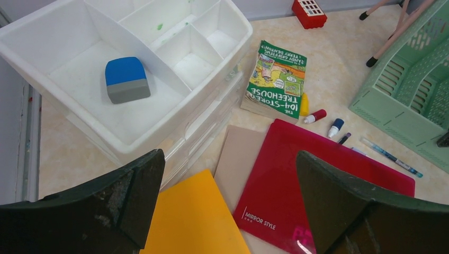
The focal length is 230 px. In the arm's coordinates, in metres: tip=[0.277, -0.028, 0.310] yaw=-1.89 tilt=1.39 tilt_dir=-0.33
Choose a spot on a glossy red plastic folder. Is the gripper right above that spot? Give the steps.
Glossy red plastic folder: pixel (270, 210)
Going straight down, the gripper lands at: (214, 216)
Offset right in the image ≈ 0.098 m
Offset up in the image ≈ 0.013 m
Image right, in the arm's axes = (cos(yaw), sin(yaw)) = (cos(-1.89), sin(-1.89)) = (-0.314, -0.949)
Image up, in the arm's axes = (-sin(yaw), cos(yaw)) = (0.949, -0.314)
Move = offset right × image right + offset up × image up = 0.098 × (-0.314, -0.949) + 0.013 × (0.949, -0.314) = (-0.018, -0.097) m
Goal = tip + move = (0.277, -0.028) + (-0.018, -0.097) = (0.259, -0.125) m
Length of the move = √((-0.018)² + (-0.097)²) = 0.099 m
Lined up (within 0.02 m)? 0.099 ≥ 0.02, so no
